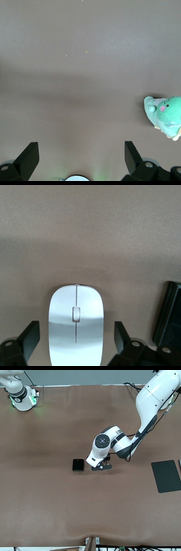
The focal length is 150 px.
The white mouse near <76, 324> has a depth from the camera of fifteen centimetres.
